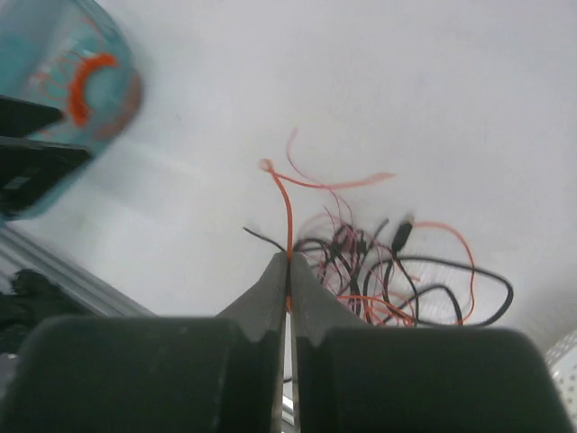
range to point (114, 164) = 54.2 cm.
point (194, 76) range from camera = 52.1 cm.
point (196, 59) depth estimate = 52.2 cm.
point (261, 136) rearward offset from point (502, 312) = 8.8 cm.
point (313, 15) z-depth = 48.5 cm.
